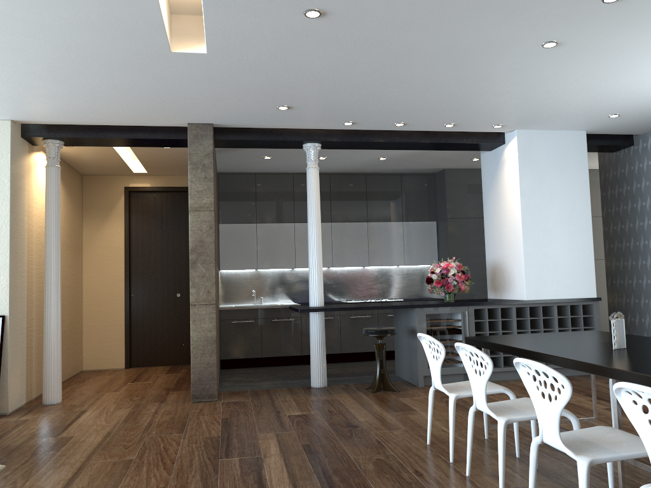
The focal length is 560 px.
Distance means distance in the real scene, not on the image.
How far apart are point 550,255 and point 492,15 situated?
373cm

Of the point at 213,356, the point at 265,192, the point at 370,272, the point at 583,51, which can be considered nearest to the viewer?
the point at 583,51

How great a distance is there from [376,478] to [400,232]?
240 inches

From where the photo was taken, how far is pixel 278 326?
8398 millimetres

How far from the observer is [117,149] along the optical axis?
7402mm

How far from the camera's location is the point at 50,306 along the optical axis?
6.15m

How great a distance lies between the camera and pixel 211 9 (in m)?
3.64

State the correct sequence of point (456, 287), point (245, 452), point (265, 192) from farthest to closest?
1. point (265, 192)
2. point (456, 287)
3. point (245, 452)

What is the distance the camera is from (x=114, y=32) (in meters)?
3.93

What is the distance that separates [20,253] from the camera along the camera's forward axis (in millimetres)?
6020

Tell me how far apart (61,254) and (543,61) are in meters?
6.29

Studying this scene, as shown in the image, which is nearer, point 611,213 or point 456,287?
point 456,287

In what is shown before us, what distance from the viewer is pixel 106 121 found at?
19.6 feet

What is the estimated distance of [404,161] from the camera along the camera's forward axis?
27.6 ft

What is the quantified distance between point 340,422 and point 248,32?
3.25m

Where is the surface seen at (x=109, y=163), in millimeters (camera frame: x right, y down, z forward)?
(-3067, -1140, 7989)

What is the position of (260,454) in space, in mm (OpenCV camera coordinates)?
(-463, 1508, 4047)

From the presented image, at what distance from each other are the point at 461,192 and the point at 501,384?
141 inches

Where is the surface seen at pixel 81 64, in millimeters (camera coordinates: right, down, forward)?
(-1932, -1423, 4466)

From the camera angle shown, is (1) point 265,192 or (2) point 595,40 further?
(1) point 265,192

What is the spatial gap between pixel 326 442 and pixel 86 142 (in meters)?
4.38

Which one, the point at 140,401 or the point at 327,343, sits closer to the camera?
the point at 140,401

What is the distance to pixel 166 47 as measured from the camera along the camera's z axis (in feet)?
13.8
